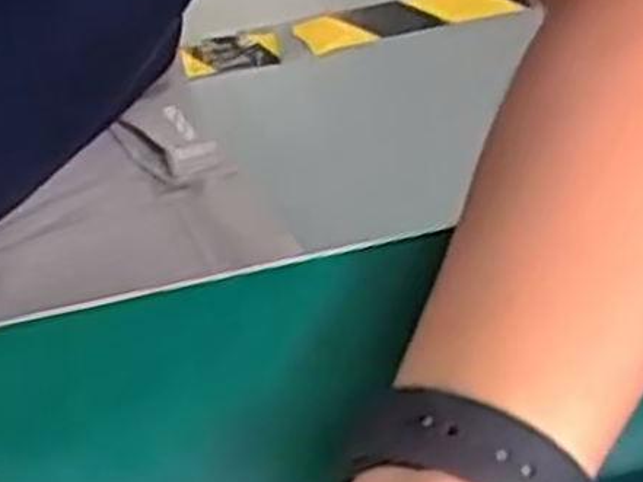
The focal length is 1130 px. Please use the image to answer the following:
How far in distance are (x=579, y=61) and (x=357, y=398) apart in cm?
11.6

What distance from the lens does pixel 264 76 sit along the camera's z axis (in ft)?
3.785

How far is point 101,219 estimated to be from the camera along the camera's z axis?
56.6 centimetres

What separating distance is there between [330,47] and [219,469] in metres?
0.852

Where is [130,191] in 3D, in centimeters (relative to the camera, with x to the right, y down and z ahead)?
(-9.7, -2.5, 57.0)

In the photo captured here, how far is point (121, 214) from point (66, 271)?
4.0 centimetres

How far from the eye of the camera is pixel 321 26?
114.6 centimetres

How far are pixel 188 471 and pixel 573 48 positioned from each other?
0.555 ft

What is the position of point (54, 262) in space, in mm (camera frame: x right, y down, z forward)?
(-135, 11, 560)

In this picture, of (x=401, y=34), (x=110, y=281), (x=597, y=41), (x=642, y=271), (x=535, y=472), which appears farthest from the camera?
(x=401, y=34)

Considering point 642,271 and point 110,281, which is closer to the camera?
point 642,271

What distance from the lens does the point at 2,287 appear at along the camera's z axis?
552mm

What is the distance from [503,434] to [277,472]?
8.4 cm

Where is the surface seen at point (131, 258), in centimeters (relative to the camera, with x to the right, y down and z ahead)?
(-9.6, 0.9, 56.4)

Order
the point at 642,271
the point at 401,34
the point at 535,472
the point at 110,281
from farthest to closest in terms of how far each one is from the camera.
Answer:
the point at 401,34 > the point at 110,281 > the point at 642,271 > the point at 535,472

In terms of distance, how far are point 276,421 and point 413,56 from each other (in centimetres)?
85.3

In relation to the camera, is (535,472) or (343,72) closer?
(535,472)

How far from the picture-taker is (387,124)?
1155 mm

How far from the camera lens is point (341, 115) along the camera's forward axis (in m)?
1.158

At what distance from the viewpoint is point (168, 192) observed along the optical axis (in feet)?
1.869

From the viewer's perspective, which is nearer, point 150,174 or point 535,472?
point 535,472

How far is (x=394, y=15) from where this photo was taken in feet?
3.816

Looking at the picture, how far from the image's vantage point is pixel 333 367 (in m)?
0.342
